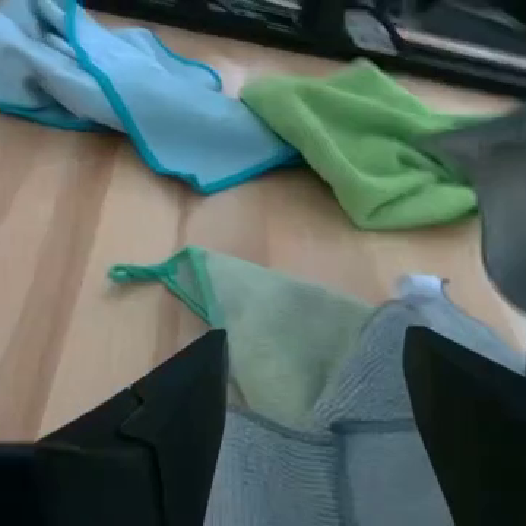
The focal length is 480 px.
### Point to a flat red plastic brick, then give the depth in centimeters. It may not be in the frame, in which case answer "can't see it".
can't see it

